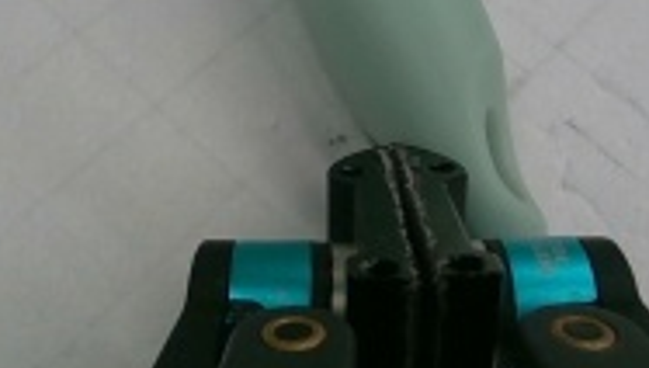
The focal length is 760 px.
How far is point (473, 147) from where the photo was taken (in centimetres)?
9.6

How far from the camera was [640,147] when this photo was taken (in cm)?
12.5

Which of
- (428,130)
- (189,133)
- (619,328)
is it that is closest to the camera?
(619,328)

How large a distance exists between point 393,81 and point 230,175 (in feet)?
0.10

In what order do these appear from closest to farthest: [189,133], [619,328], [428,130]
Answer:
[619,328] < [428,130] < [189,133]

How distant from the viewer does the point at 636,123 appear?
4.98 inches

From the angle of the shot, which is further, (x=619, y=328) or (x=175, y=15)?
(x=175, y=15)

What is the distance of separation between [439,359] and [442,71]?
4.8cm

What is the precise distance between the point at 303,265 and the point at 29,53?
7.8 centimetres

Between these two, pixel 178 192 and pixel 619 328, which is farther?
pixel 178 192

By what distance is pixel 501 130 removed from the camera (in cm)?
11.8

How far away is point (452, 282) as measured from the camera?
2.43 inches

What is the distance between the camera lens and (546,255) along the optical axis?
0.231ft

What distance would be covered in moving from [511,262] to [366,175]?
20mm

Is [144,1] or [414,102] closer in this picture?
[414,102]

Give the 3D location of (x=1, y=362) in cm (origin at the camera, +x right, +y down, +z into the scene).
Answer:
(-4.5, 2.5, 10.4)

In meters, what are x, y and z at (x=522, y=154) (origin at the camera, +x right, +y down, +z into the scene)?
(0.032, -0.005, 0.122)

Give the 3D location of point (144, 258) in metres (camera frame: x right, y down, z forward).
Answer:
(-0.027, 0.011, 0.111)

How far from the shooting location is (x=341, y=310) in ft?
0.21

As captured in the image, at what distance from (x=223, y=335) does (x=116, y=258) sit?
0.05 m

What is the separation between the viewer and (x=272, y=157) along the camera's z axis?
0.391 ft

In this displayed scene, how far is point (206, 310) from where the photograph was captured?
0.220 ft

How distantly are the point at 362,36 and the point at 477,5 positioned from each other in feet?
0.10
